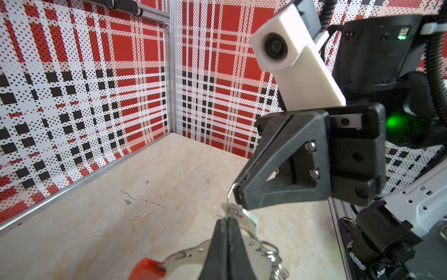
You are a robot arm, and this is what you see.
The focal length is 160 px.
Q: Give the depth of point (356, 80) relative to the camera.
A: 15.8 centimetres.
Q: what's the real distance point (135, 164) to point (356, 80)
A: 62.4 centimetres.
Q: From where the camera stands, is point (59, 82) or point (272, 44) closer?
A: Point (272, 44).
Q: How far is point (135, 164) from me, looking through this camera?
A: 56.0 centimetres.
Q: Quick one: depth of point (109, 184)?
A: 47.0 centimetres.
Q: Distance from point (59, 82) to point (58, 163)?
A: 21.4 centimetres.
Q: what is distance of point (58, 163) to the camera
A: 45.0 centimetres.
